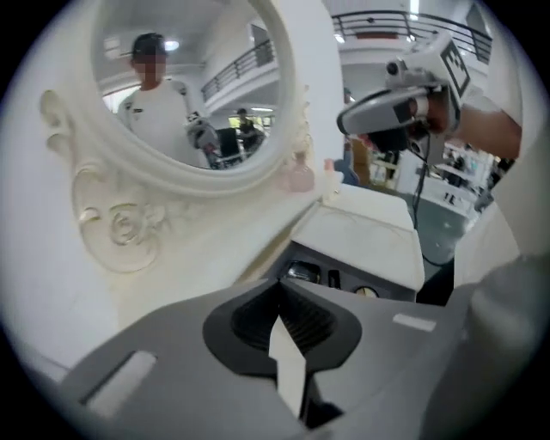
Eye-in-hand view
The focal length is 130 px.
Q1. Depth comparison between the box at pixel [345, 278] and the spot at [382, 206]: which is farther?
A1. spot at [382, 206]

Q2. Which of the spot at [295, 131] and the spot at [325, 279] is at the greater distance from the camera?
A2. spot at [295, 131]

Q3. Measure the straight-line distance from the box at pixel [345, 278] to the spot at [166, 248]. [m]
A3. 0.335

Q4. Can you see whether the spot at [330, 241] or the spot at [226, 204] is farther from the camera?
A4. spot at [226, 204]

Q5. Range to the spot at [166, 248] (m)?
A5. 0.186

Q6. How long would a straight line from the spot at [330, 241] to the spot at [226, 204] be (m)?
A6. 0.222

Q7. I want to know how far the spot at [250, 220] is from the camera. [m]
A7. 0.282

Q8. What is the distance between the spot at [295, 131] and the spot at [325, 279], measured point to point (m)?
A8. 0.405

